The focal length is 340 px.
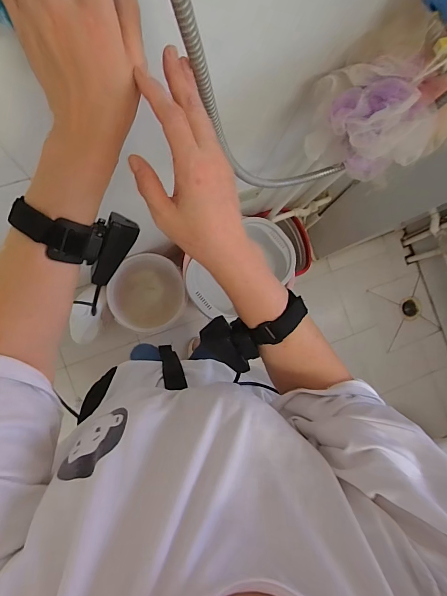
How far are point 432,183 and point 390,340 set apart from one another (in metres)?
0.83

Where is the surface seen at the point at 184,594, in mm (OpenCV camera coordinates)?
(-20, 153, 170)

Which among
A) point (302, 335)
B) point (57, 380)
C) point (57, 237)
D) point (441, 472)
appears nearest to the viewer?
point (441, 472)

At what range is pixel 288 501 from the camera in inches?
8.68

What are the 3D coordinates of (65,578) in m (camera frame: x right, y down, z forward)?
(-0.080, 0.142, 0.165)

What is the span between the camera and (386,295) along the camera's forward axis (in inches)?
59.70

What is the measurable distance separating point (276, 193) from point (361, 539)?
0.98 meters

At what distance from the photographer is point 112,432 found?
0.816 feet

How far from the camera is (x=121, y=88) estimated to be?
25.5cm

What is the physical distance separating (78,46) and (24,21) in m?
0.04

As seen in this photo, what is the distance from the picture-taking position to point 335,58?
48.7cm

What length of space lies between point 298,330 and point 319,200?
0.99 metres

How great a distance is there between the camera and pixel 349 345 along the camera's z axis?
4.945 feet

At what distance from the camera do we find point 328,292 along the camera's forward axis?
1514mm

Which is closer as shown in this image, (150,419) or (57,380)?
(150,419)

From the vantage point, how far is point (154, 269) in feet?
4.34

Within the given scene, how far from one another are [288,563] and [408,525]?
0.08 m

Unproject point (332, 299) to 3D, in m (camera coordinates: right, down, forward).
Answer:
(0.477, 0.007, 1.506)

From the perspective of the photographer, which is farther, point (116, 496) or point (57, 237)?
point (57, 237)

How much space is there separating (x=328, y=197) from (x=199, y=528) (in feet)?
3.95

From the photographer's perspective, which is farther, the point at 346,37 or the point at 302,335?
the point at 346,37

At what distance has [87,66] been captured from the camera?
0.23 metres

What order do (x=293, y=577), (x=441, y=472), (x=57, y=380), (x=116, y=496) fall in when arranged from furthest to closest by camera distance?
(x=57, y=380) > (x=441, y=472) > (x=116, y=496) > (x=293, y=577)
